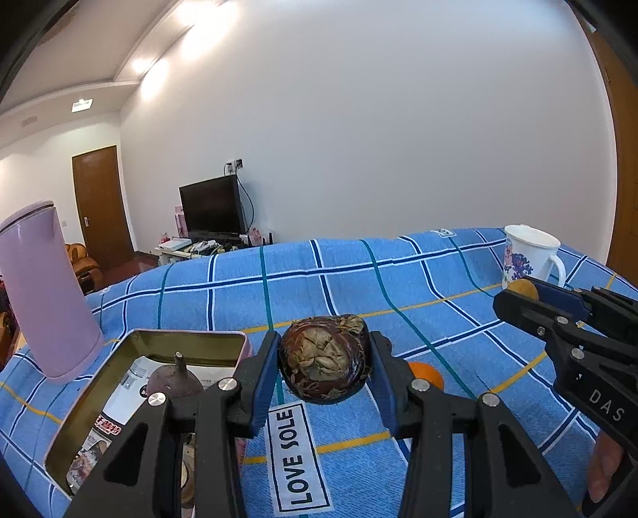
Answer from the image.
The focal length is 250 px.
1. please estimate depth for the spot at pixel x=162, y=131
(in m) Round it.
1.95 m or so.
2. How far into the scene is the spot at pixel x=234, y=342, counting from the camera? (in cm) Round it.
Somewhere near 21 cm.
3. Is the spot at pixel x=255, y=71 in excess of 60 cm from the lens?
Yep
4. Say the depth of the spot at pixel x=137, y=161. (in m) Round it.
Somewhere near 2.45 m.
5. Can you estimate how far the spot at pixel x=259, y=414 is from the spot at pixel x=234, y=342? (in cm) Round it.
roughly 15 cm
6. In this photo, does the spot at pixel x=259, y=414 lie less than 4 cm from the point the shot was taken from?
Nope
